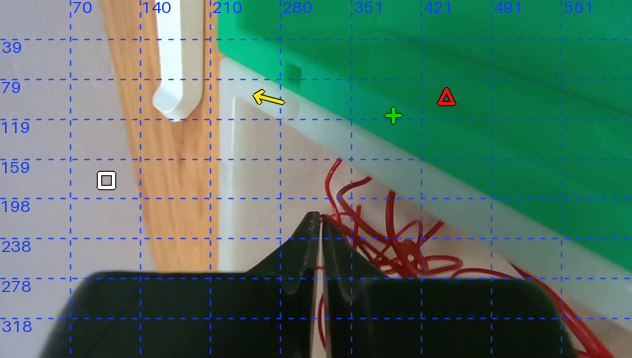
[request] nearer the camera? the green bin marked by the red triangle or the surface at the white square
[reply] the green bin marked by the red triangle
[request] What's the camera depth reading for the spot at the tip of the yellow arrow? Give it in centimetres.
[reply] 9.7 centimetres
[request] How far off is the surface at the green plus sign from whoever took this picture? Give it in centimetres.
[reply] 6.9 centimetres
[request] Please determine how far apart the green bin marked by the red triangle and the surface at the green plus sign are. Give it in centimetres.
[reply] 1.9 centimetres
